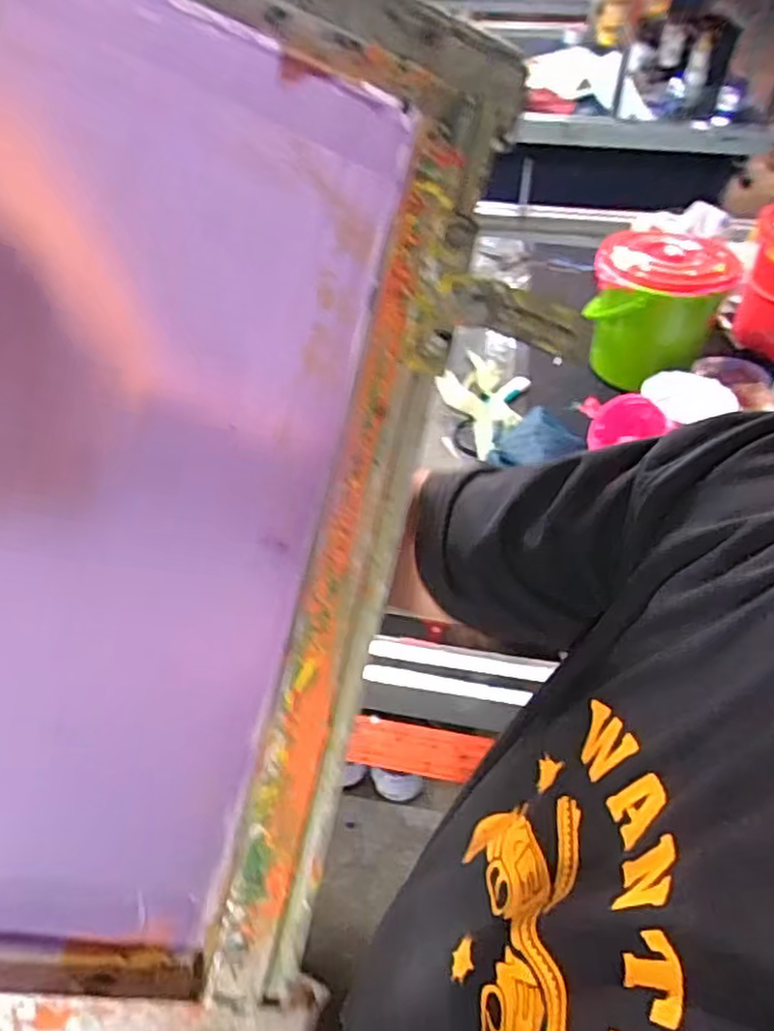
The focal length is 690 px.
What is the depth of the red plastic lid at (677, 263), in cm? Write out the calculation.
Endpoints: (595, 256), (743, 271)
Real span ≈ 23.7 cm
Span in the image = √((743 - 595)² + (271 - 256)²) = 149 px
Distance = focal length × real span / span in the image = 690 × 23.7 / 149 = 109.8 cm
